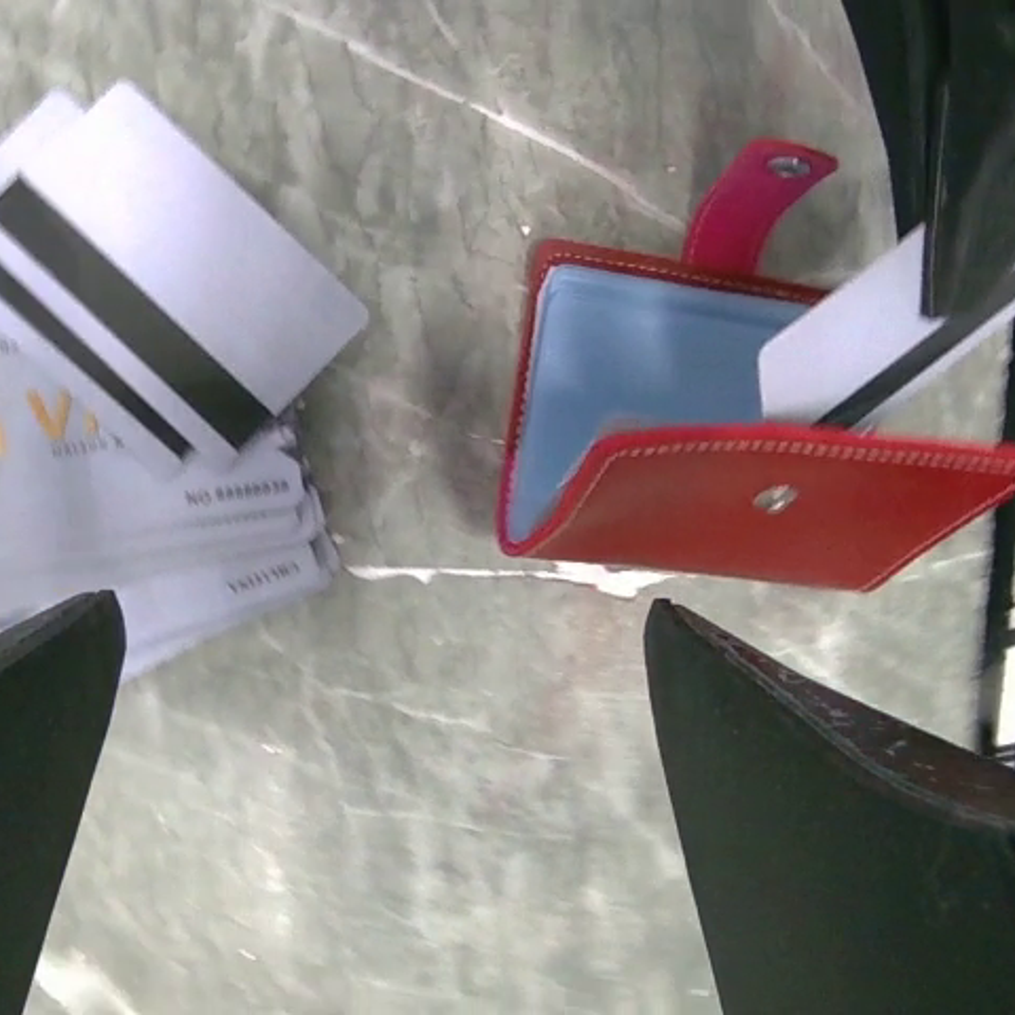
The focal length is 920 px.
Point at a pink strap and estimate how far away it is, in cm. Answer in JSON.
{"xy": [779, 170], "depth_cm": 22.3}
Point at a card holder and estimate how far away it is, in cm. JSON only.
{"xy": [654, 481], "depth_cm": 18.6}
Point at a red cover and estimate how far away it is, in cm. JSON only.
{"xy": [798, 506], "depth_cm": 19.9}
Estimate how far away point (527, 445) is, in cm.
24.4
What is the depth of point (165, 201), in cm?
22.4
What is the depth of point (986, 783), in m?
0.076
